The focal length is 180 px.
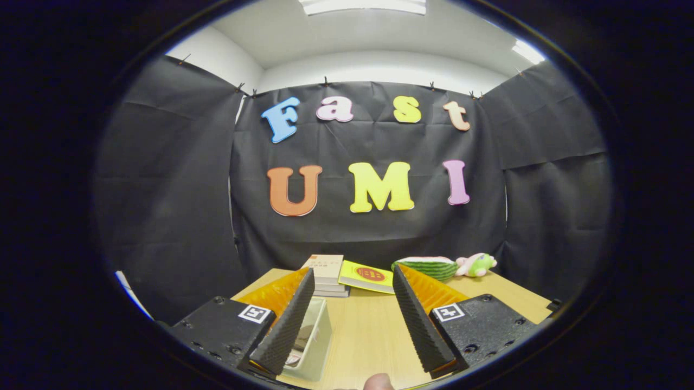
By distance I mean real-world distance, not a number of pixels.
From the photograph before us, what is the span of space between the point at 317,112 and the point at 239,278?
52.85 inches

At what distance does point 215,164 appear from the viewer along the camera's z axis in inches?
32.69

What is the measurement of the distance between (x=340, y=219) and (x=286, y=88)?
115.8cm

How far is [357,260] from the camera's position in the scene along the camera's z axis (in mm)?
957

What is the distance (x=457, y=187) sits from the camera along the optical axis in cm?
94.1

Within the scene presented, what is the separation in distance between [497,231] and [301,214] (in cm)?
130.1

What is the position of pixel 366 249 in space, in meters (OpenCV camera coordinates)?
(0.072, 0.306, 0.956)

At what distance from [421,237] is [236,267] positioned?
3.888ft

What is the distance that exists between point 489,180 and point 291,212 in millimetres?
1282

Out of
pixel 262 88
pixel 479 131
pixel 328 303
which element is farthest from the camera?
pixel 262 88

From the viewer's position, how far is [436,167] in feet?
3.12

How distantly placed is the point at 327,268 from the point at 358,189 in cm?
50.2

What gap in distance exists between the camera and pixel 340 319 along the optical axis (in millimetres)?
465

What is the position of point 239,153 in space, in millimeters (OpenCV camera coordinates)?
(-746, -367, 960)

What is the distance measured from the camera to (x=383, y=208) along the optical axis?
960 millimetres

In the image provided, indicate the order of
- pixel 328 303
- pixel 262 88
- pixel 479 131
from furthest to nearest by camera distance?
pixel 262 88 → pixel 479 131 → pixel 328 303

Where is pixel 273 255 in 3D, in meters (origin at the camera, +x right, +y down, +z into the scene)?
(-0.493, 0.379, 0.976)

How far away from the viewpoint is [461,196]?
0.94 metres

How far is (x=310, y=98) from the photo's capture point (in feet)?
3.22

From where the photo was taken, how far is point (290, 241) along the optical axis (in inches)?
38.18

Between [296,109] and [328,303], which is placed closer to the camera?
[328,303]

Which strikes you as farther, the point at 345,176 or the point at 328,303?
the point at 345,176
